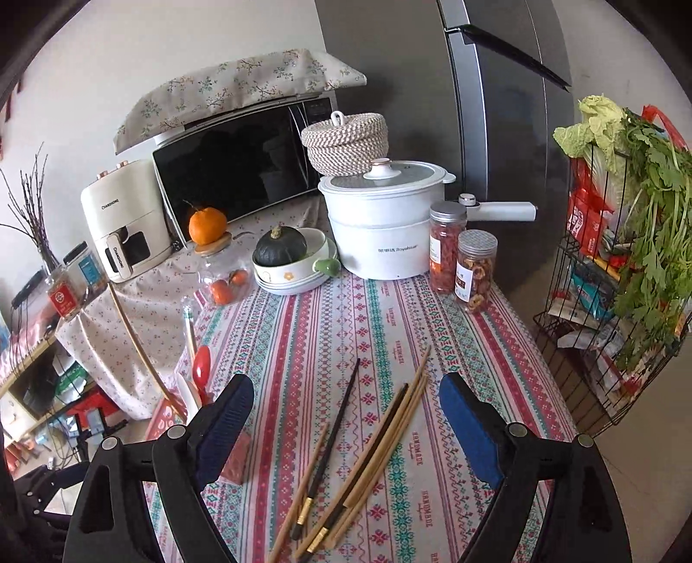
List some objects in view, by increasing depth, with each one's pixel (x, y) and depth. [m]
wooden chopstick: [337, 533], 0.186 m
black chopstick: [296, 531], 0.190 m
black chopstick: [333, 518], 0.199 m
red spoon: [201, 366], 0.200 m
wooden chopstick: [347, 496], 0.217 m
wooden chopstick: [386, 419], 0.282 m
glass jar: [477, 249], 0.315 m
glass jar: [448, 219], 0.346 m
white electric pot: [379, 217], 0.387 m
white woven basket: [341, 145], 0.401 m
orange fruit: [207, 225], 0.438 m
dark green pumpkin: [283, 245], 0.458 m
white bowl: [312, 282], 0.472 m
white bowl: [318, 247], 0.491 m
orange fruit: [222, 293], 0.501 m
black microwave oven: [244, 162], 0.515 m

